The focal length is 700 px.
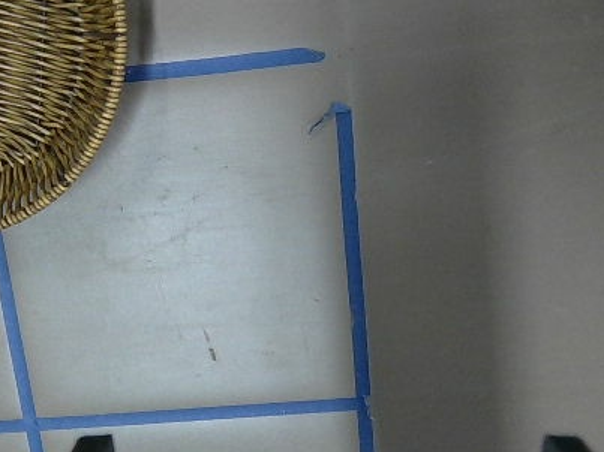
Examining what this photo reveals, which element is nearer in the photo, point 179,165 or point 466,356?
point 179,165

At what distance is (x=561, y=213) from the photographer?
455 mm

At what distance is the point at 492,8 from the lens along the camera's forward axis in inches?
16.72

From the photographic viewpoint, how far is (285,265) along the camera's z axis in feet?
1.525

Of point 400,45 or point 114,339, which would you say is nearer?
point 400,45

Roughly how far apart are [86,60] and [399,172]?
0.677ft

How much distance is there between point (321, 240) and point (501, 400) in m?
0.167

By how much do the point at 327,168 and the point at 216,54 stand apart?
9.9 centimetres

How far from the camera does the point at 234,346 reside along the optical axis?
47.9 centimetres

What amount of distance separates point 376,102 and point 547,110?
10.5cm

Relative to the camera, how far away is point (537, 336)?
0.475 meters

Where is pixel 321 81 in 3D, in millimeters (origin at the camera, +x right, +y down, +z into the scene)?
(12, -90, 436)

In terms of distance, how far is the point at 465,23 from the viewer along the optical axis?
0.427 meters

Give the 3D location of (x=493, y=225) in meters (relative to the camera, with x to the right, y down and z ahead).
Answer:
(0.123, 0.000, 0.457)

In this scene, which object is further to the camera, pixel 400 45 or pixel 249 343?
pixel 249 343

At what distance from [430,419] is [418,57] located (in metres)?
0.245

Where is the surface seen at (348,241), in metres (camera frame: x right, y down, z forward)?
(0.030, 0.010, 0.460)

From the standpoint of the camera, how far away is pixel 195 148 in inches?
17.56

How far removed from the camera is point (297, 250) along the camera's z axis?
462mm

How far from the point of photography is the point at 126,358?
0.482 m

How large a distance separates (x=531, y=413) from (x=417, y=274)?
129 millimetres
